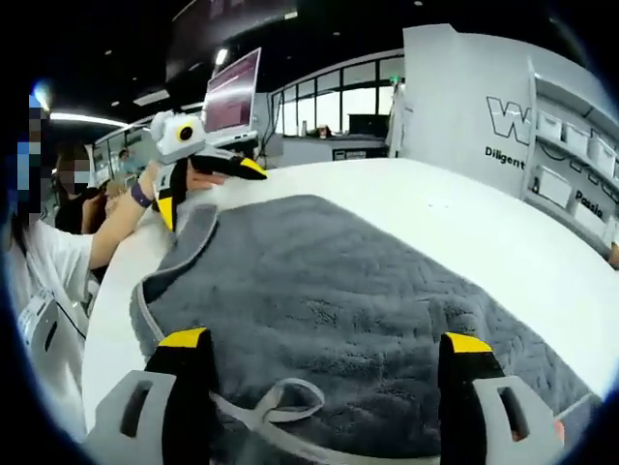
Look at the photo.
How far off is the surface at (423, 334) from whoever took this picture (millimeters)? 133 millimeters.
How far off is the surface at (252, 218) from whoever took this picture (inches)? 12 inches.
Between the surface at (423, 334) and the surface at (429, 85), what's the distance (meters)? 2.81 meters.
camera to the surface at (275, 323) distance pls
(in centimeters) 15 centimeters.
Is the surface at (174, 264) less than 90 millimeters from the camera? No.
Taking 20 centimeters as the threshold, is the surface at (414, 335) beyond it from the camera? No.
